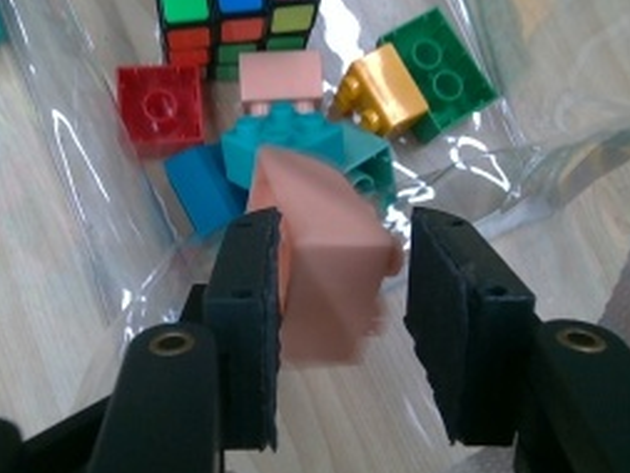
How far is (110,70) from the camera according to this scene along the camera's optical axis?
0.226 meters

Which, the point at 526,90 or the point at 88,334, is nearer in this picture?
the point at 88,334

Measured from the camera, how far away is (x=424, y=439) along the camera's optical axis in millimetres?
230

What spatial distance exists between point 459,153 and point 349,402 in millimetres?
120

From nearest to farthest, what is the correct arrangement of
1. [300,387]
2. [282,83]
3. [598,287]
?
[282,83], [300,387], [598,287]

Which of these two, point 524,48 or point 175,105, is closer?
point 175,105

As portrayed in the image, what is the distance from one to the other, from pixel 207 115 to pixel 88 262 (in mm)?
78

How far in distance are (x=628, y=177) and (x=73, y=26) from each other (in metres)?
0.264

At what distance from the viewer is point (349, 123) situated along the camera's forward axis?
0.736 feet

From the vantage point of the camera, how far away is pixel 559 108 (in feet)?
0.853

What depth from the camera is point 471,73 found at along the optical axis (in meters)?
0.229

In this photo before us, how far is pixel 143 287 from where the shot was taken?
0.218 metres

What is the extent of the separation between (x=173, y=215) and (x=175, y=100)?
47 mm

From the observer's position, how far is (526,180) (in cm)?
25.1

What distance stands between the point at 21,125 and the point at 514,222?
21.5cm

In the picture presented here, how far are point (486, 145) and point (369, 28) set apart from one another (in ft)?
0.251

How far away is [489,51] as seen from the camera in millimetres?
257

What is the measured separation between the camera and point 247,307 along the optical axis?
70mm

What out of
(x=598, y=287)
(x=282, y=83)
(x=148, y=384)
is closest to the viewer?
(x=148, y=384)

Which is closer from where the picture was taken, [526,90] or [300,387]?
[300,387]

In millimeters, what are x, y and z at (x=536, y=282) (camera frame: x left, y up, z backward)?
(-100, -21, -247)

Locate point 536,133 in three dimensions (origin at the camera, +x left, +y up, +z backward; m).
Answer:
(-0.104, 0.049, -0.256)

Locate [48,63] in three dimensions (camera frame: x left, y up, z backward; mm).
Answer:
(112, 73, -221)
